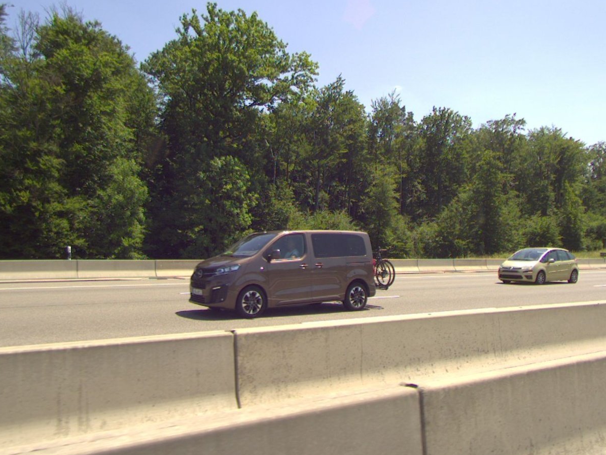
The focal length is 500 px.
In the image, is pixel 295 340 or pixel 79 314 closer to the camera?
pixel 295 340

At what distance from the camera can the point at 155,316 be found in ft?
31.9

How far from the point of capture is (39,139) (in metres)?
36.8

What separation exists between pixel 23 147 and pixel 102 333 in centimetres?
3339

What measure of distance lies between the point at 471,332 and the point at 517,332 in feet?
2.43

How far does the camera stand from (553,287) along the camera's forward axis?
19.1m

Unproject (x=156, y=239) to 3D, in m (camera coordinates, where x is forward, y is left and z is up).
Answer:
(48.19, 14.48, -1.11)

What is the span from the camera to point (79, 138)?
44179 millimetres

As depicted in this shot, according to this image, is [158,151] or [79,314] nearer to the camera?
[79,314]

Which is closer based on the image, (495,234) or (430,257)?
(430,257)

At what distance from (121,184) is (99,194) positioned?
505 cm

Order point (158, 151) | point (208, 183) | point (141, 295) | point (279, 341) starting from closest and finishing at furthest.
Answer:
point (279, 341) → point (141, 295) → point (208, 183) → point (158, 151)

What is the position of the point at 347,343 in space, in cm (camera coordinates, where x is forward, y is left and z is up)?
(444, -38, -98)

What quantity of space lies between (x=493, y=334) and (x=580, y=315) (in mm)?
1757

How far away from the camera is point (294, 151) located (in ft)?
251

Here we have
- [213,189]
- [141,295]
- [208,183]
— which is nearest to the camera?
[141,295]

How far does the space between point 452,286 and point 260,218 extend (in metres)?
34.8

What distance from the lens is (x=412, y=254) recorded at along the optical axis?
1313 cm

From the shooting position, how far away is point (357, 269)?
12202mm

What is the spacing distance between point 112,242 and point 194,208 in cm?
774

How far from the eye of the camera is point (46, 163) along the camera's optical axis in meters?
38.0

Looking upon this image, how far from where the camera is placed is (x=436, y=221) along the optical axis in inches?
2995

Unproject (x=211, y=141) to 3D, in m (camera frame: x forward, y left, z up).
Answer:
(50.73, 9.45, 8.40)
